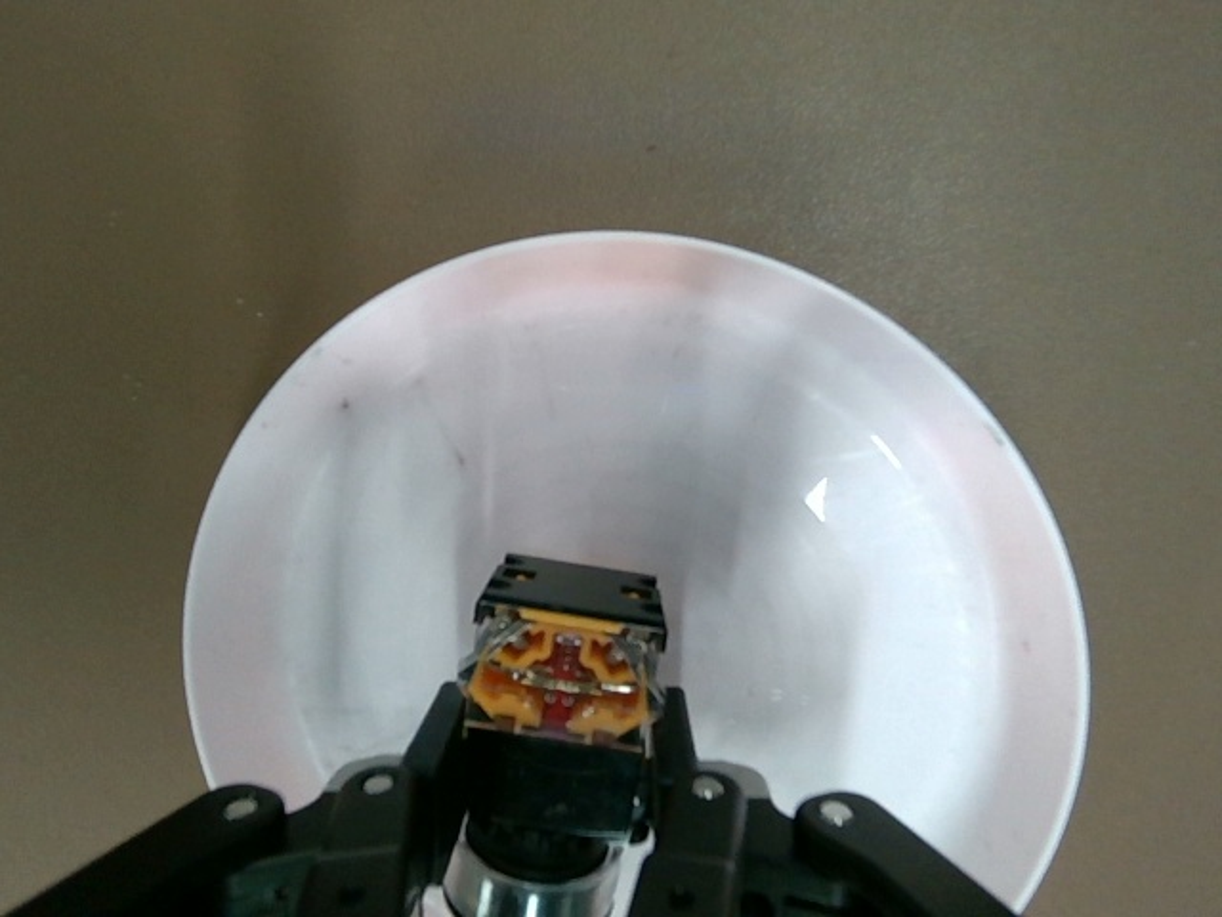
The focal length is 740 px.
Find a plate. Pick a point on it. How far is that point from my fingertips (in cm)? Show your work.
Where the fingertips would meet: pixel (566, 730), depth ≈ 16.4 cm
Plate: pixel (676, 409), depth ≈ 15.5 cm
Ahead = object depth - fingertip depth = 15.5 - 16.4 = -0.9 cm
Right of the fingertips ≈ 2.4 cm
Down from the fingertips ≈ -7.1 cm
Straight-line distance = √(ahead² + right² + down²) = √((-0.9)² + 2.4² + (-7.1)²) = 7.5 cm
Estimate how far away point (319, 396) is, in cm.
15.4
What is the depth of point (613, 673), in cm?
13.6
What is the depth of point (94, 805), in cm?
19.5
